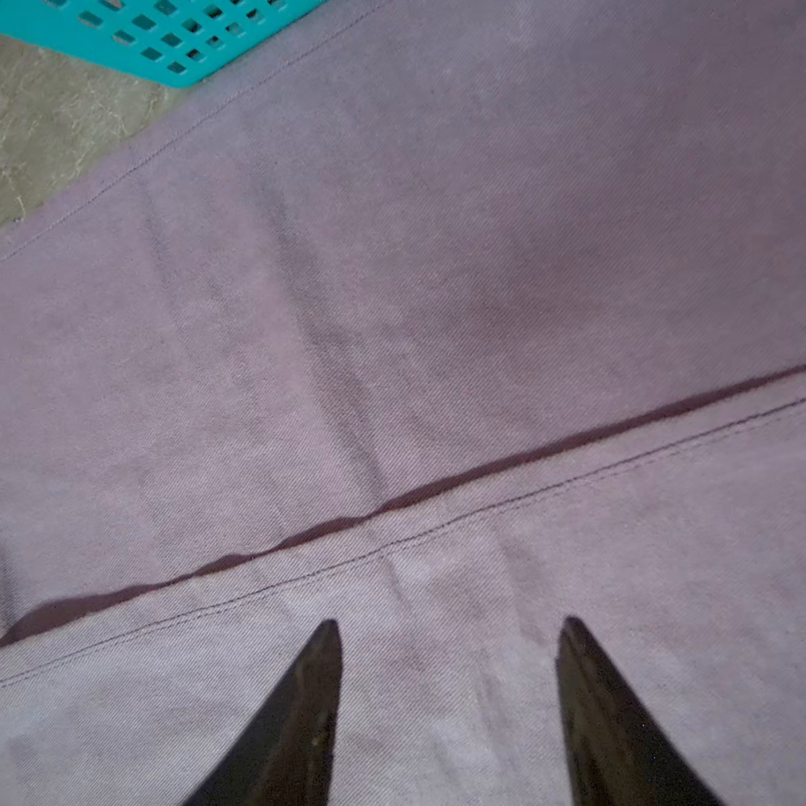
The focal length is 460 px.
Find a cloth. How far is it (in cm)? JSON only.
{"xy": [480, 230], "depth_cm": 18.6}
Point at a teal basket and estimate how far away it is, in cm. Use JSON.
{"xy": [162, 40], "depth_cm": 18.2}
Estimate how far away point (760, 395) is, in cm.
16.3
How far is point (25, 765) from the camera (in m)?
0.259
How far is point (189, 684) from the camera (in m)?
0.229
